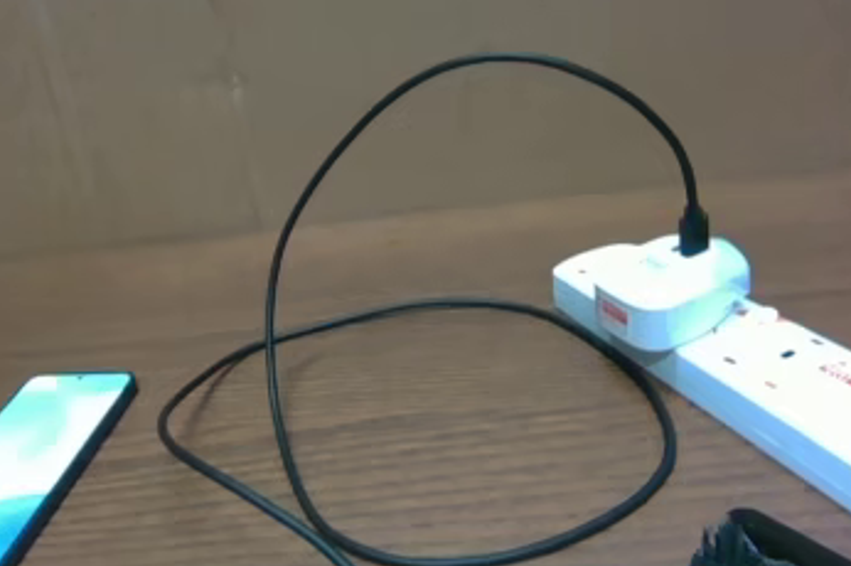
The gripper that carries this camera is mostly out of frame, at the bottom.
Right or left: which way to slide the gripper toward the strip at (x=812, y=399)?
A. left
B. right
B
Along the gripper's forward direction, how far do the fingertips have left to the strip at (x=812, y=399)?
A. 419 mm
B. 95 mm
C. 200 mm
C
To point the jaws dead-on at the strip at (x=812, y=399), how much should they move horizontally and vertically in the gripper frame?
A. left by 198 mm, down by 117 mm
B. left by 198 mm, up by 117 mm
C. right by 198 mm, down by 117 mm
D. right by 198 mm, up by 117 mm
C
